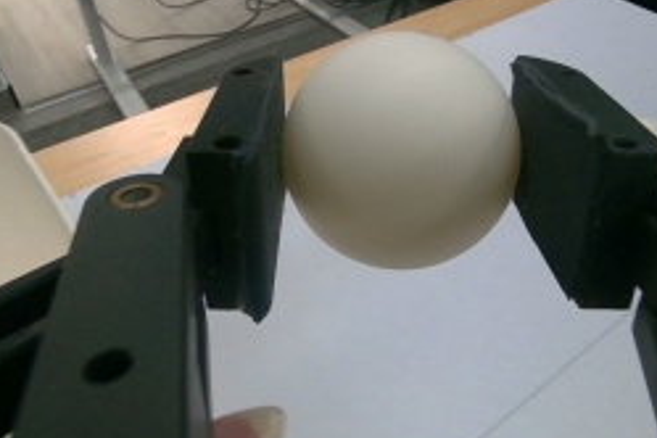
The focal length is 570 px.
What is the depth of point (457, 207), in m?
0.10
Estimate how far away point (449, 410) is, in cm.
28.5
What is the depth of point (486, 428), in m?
0.28
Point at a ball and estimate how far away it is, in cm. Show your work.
Pixel: (402, 133)
Edges: (402, 32), (402, 267)
Size in pixels = 267 - 32 = 235 px
True size ~ 4.5 cm
Depth = focal length * true size / size in pixels = 570 * 4.5 / 235 = 10.9 cm
